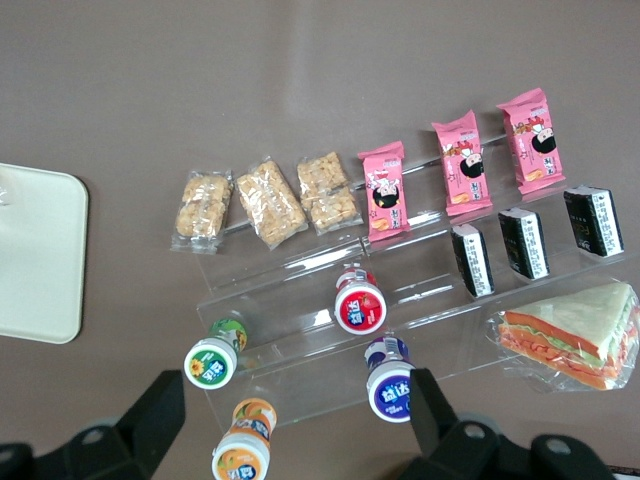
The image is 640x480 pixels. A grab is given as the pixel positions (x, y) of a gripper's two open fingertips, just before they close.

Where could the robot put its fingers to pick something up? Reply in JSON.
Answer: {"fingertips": [[174, 206], [233, 217]]}

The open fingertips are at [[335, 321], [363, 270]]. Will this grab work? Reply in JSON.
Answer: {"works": true}

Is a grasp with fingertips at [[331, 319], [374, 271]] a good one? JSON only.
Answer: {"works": true}

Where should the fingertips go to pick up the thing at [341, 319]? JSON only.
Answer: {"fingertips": [[327, 307], [391, 295]]}

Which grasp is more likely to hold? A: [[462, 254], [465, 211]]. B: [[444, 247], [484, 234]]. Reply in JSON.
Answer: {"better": "B", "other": "finger_hits_object"}

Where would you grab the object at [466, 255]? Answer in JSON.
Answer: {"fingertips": [[435, 185], [494, 203]]}

